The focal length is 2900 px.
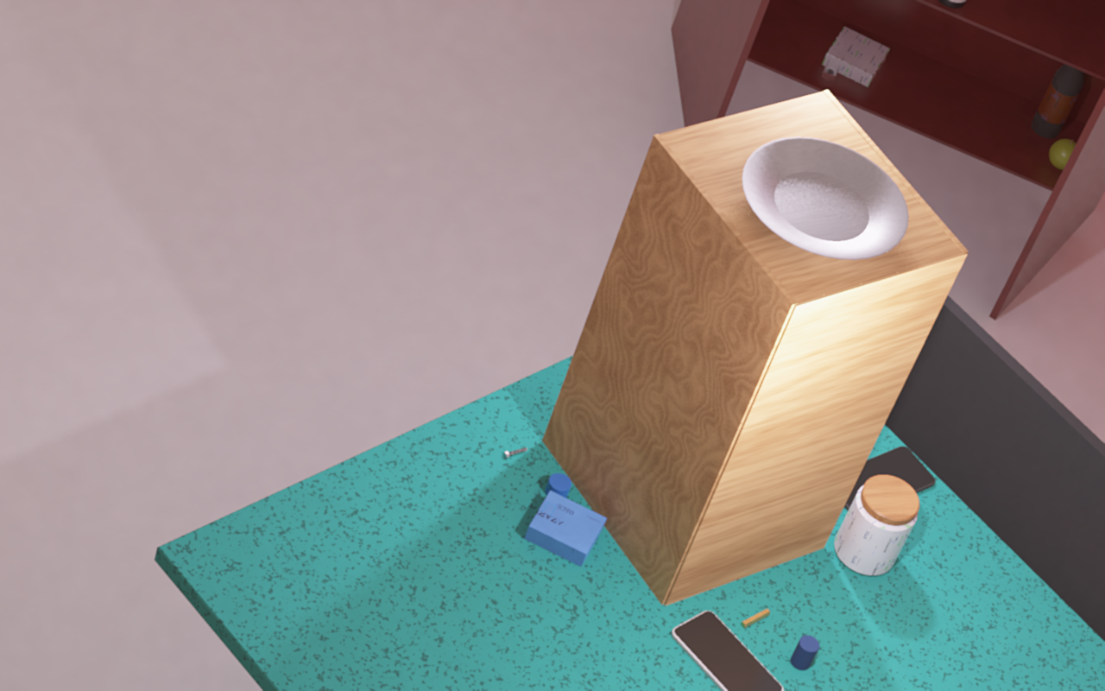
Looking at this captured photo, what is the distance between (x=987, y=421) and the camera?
166.73 inches

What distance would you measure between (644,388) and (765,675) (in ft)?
1.356

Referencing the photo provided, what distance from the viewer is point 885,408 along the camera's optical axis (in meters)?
3.797

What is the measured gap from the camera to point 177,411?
15.610 ft

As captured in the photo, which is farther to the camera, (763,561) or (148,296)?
(148,296)

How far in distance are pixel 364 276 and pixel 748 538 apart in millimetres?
1406

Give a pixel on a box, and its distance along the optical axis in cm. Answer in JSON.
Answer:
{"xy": [565, 529], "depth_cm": 388.2}

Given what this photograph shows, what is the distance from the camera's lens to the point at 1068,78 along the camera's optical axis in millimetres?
5707

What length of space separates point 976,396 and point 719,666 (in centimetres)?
67.7

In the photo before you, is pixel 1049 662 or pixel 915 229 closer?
pixel 915 229

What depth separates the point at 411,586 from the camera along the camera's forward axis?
3786 mm

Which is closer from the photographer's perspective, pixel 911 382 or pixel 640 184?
pixel 640 184

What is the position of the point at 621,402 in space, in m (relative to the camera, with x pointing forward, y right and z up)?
(3.830, 0.091, -0.076)

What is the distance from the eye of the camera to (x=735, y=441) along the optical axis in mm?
3640

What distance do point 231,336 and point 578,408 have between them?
1144 mm

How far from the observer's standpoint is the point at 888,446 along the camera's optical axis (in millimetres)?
4182

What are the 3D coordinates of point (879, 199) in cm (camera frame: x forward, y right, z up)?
(362.0, 40.8, 18.2)

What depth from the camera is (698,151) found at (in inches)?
142.31
